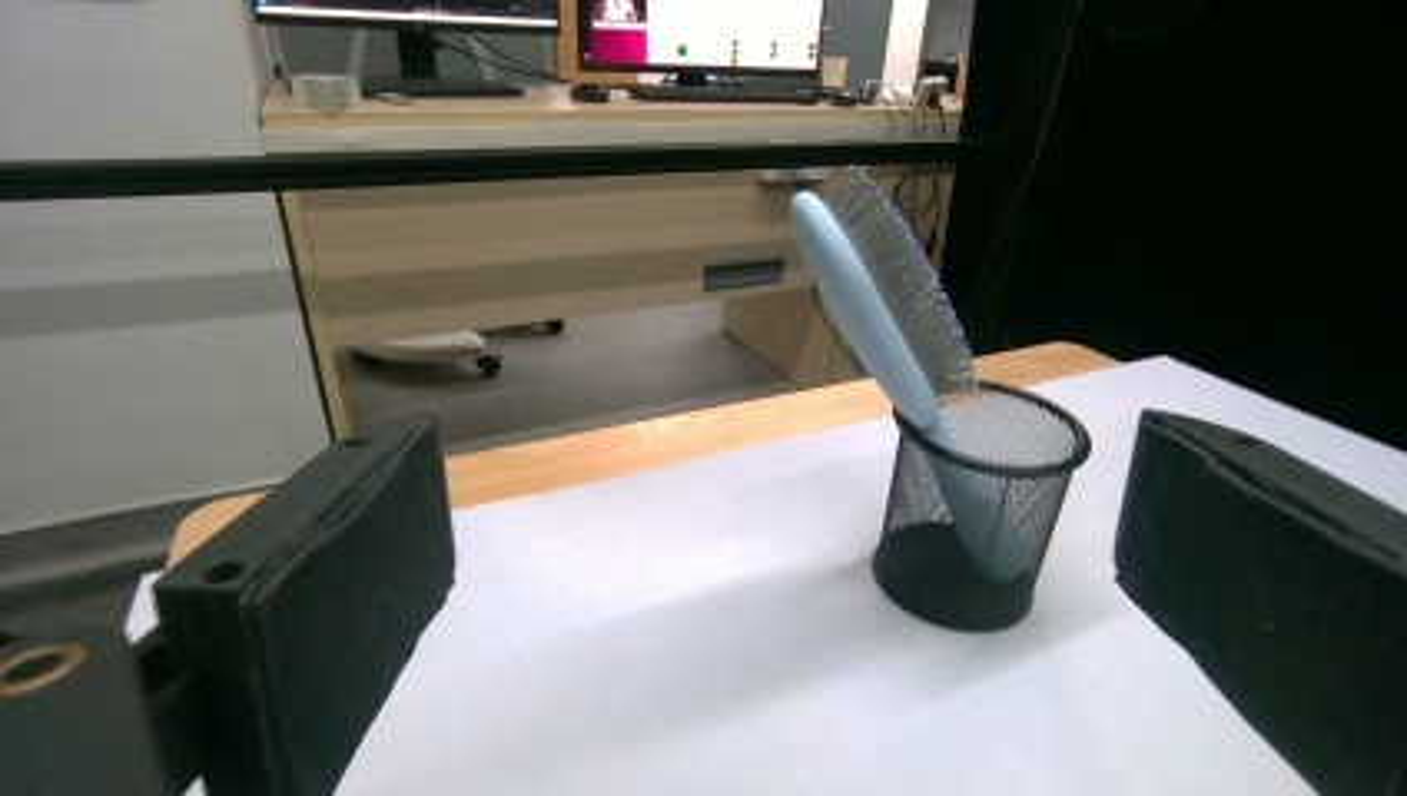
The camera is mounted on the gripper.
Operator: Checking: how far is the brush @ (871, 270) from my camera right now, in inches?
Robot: 11.1 in.
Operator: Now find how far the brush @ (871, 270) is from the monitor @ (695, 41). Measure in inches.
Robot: 64.0 in.
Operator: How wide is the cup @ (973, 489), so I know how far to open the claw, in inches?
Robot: 3.0 in.
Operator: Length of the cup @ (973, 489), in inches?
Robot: 4.9 in.
